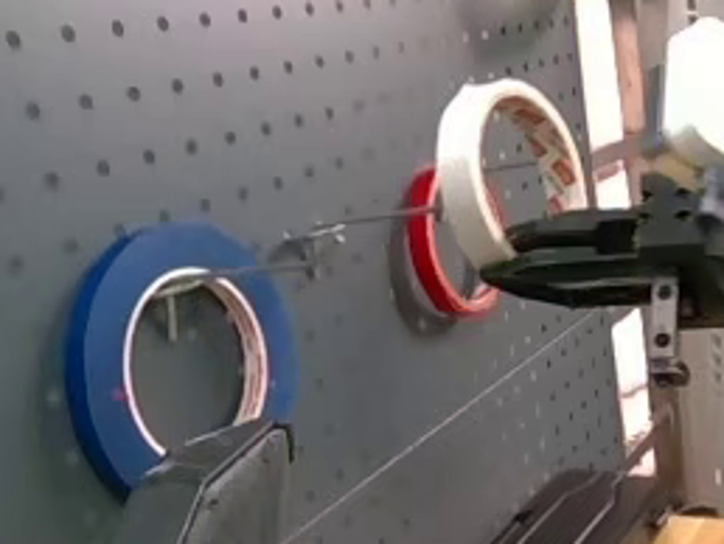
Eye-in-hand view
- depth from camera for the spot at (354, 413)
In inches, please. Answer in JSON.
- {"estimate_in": 22.2}
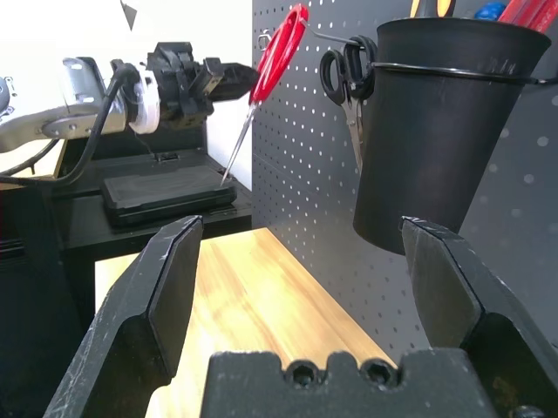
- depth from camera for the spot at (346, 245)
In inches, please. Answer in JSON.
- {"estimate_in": 16.4}
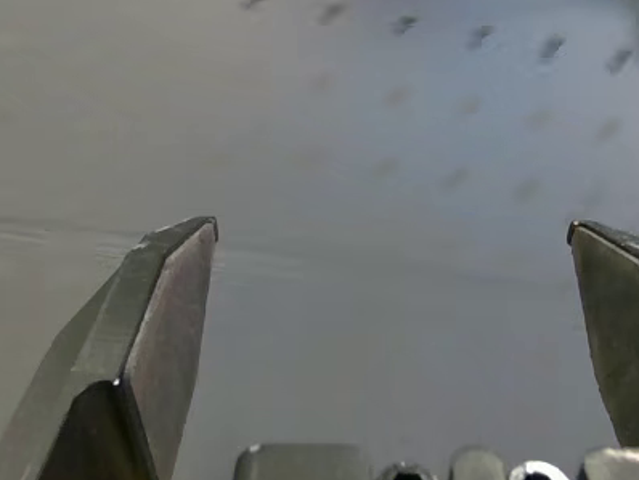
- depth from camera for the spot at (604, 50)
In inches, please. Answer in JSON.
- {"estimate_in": 8.2}
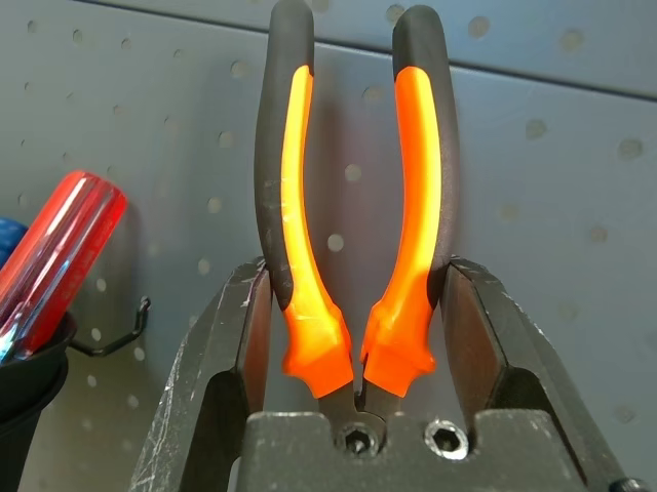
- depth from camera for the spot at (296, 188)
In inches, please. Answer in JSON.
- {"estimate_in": 4.7}
